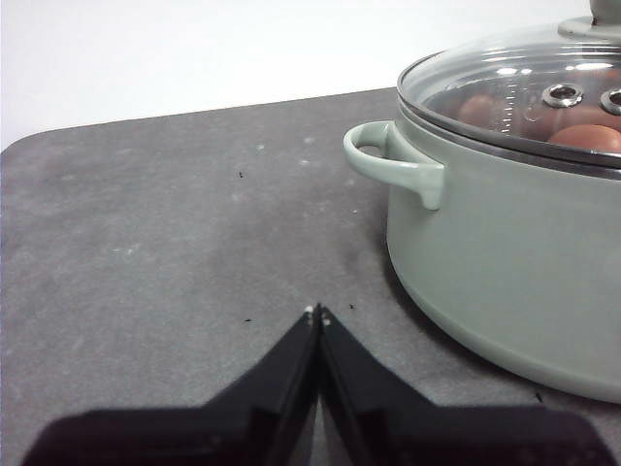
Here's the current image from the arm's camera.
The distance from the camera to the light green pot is 203 millimetres.
